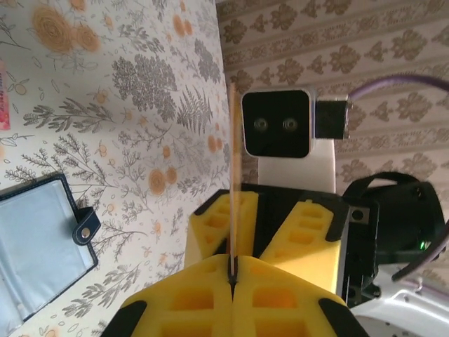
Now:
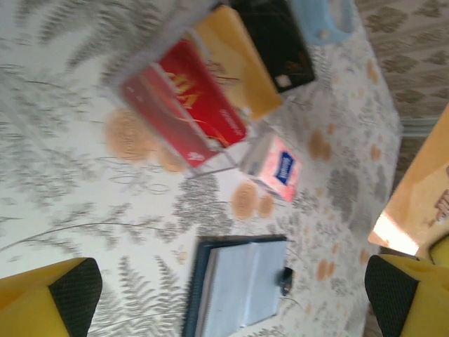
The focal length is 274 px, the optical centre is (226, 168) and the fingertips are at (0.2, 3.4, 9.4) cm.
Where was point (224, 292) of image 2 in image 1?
out of view
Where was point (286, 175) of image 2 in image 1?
out of view
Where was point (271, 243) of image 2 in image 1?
[24, 195]
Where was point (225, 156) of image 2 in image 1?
out of view
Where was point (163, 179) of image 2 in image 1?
out of view
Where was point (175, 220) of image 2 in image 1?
out of view
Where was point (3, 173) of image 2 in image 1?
out of view
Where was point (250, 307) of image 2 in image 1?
[26, 285]
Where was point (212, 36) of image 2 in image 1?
out of view
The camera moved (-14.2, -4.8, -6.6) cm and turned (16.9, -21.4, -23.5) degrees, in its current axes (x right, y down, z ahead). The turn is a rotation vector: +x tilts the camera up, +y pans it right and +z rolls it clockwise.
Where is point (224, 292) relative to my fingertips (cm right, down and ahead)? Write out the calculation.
In image 1: out of view, so can't triangulate
Depth ≈ 27.3 cm
Right of the camera = (x - centre x) · depth / focal length = (224 - 226) · 27.3 / 274 = -0.2 cm
Down from the camera = (y - centre y) · depth / focal length = (292 - 168) · 27.3 / 274 = 12.4 cm
From the fingertips = (right, down, depth) - fingertips = (-0.2, 12.4, 27.3) - (0.2, 3.4, 9.4) = (-0.4, 9.0, 17.9) cm
Between the fingers? no
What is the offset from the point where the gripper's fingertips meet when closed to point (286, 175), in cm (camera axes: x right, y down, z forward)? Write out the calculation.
In image 1: out of view, so can't triangulate
Depth ≈ 30.5 cm
Right of the camera = (x - centre x) · depth / focal length = (286 - 226) · 30.5 / 274 = 6.7 cm
Down from the camera = (y - centre y) · depth / focal length = (175 - 168) · 30.5 / 274 = 0.8 cm
From the fingertips = (right, down, depth) - fingertips = (6.7, 0.8, 30.5) - (0.2, 3.4, 9.4) = (6.5, -2.6, 21.1) cm
Between the fingers? no
